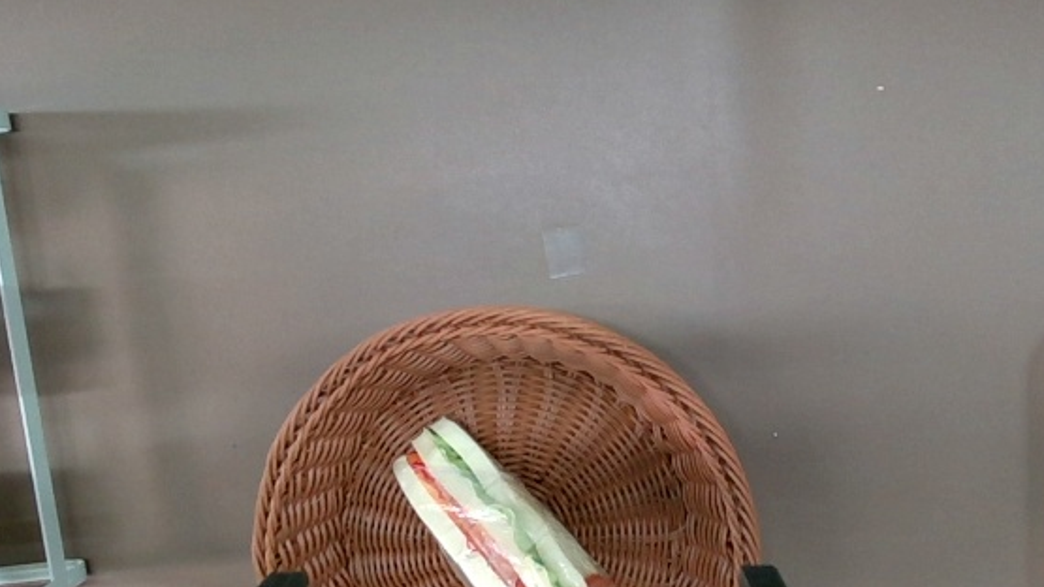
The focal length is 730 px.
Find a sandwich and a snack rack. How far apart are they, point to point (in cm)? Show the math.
Sandwich: pixel (503, 537), depth ≈ 38.3 cm
Snack rack: pixel (4, 358), depth ≈ 48.9 cm
Offset across the image ≈ 35.7 cm
Depth offset = 48.9 - 38.3 = 10.6 cm
Total distance = √(offset across the image² + depth offset²) = √(35.7² + 10.6²) = 37.2 cm
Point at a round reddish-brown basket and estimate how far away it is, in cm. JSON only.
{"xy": [663, 414], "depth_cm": 43.2}
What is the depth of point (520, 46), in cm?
45.4
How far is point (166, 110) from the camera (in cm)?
47.0
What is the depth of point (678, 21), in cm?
44.8
